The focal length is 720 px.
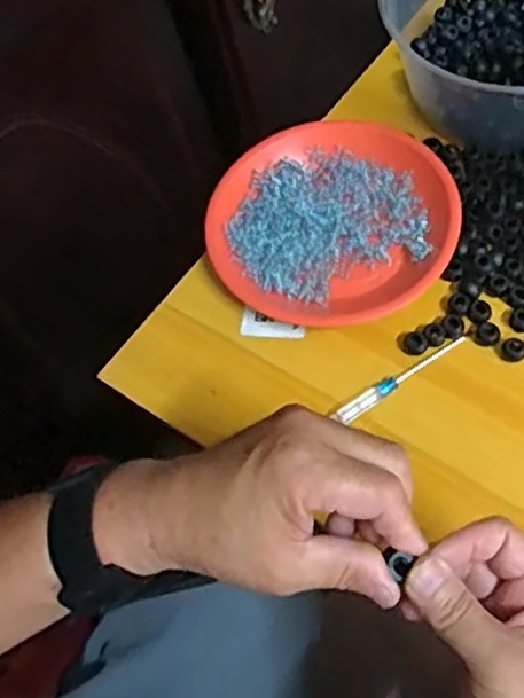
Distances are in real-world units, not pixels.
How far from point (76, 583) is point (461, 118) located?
449 mm

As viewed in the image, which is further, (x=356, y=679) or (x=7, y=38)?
(x=356, y=679)

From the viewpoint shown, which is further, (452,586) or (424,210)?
(424,210)

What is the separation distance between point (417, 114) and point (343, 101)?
0.073 meters

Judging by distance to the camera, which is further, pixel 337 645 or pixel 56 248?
pixel 337 645

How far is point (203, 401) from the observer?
536mm

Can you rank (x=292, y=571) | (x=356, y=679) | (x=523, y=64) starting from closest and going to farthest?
(x=292, y=571)
(x=523, y=64)
(x=356, y=679)

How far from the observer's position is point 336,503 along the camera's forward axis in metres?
0.335

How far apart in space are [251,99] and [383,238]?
236 millimetres

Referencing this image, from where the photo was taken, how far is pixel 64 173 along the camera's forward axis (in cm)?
63.3

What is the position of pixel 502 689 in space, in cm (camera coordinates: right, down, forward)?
(10.7, 14.7, 32.2)

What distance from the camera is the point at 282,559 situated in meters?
0.347

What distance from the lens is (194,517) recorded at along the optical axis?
13.60 inches

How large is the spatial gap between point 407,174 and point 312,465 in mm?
326

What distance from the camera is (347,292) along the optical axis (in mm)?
548

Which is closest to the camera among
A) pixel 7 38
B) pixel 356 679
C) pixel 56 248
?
pixel 7 38

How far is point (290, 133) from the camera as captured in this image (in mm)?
605

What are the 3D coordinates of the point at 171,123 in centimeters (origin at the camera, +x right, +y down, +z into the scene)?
(-8.3, -21.6, 68.7)

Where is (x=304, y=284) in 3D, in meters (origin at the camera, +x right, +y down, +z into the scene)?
(0.035, -0.051, 0.552)

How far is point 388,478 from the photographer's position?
34.1 cm

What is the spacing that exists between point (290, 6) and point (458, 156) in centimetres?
25.6

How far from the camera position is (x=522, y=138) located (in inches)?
22.17

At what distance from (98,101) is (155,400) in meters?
0.263
